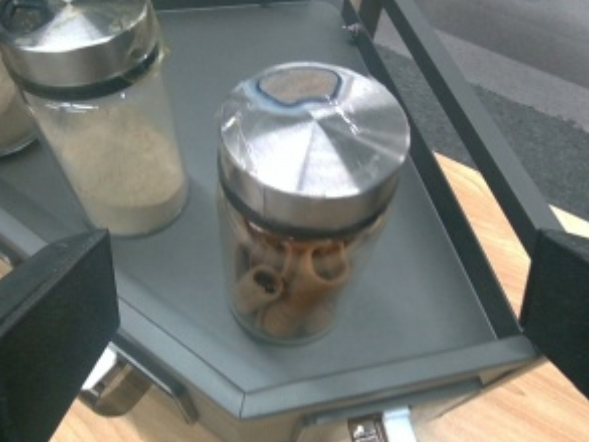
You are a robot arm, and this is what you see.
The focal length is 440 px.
Query: Where in the image do you see a cinnamon jar, and how far from the camera (in centimetres)?
Result: (x=310, y=203), 11 cm
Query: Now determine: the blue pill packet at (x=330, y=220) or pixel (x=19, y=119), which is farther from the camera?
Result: This photo doesn't show any blue pill packet.
